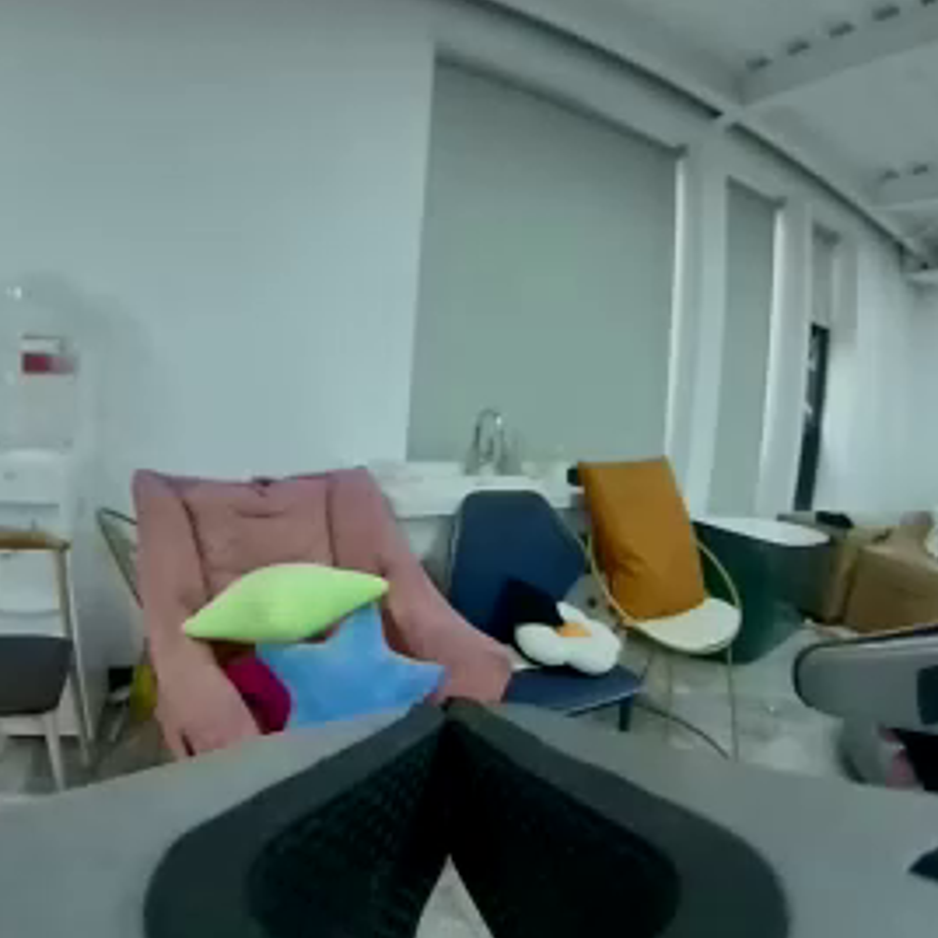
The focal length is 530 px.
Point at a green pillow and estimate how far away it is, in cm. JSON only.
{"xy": [288, 600], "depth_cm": 91.0}
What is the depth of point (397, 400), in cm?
191.6
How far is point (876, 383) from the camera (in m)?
3.58
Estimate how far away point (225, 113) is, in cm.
155.4
